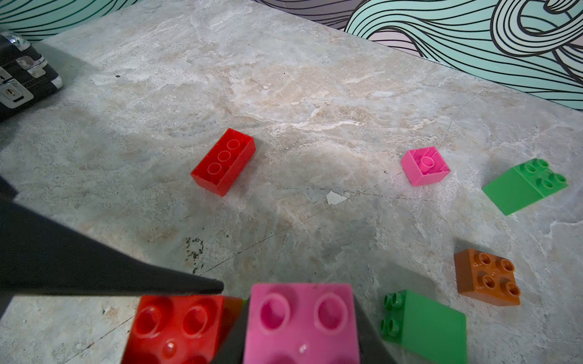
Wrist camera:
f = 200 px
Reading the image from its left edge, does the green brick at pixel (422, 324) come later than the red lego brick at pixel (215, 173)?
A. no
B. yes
B
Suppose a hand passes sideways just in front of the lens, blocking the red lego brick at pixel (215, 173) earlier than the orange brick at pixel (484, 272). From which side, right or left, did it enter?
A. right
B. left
B
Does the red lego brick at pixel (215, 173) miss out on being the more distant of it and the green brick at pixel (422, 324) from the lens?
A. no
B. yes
A
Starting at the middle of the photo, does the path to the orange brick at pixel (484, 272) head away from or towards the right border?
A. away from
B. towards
B
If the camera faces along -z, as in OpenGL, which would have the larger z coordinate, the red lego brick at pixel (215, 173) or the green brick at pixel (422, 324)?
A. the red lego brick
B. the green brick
B
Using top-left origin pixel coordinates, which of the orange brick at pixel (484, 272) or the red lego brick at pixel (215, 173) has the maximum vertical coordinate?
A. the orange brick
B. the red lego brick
A
